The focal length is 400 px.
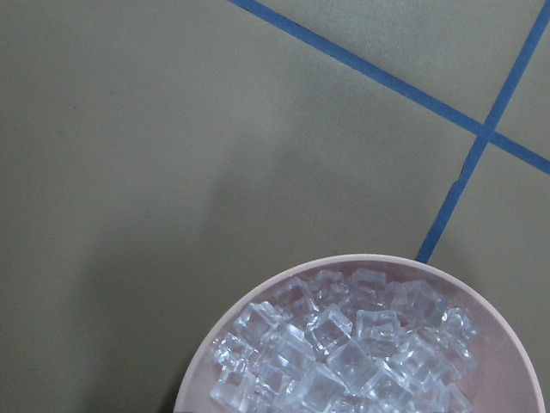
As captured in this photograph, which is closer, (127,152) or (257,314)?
(257,314)

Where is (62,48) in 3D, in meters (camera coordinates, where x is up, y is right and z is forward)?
(0.119, -0.162, 0.301)

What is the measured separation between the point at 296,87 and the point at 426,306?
0.18m

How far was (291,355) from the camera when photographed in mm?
253

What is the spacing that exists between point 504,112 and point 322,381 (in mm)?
251

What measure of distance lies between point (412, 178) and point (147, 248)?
0.696 feet

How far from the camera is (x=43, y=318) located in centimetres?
29.7

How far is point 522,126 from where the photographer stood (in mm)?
320

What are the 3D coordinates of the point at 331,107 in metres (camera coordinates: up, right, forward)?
(0.077, 0.043, 0.311)

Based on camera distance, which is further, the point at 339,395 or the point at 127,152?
the point at 127,152

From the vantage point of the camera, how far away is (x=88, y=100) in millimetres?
301

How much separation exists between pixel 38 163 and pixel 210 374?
7.92 inches

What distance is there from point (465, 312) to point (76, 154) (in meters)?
0.29

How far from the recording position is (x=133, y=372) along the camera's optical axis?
0.30m

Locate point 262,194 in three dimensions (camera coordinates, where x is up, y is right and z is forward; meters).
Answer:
(0.009, -0.010, 0.307)

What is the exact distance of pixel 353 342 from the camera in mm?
254

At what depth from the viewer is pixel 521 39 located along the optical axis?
1.053 feet

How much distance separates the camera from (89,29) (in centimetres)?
30.3

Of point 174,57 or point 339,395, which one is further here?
point 174,57

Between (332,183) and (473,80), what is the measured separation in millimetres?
142

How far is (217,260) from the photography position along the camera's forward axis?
11.97 inches
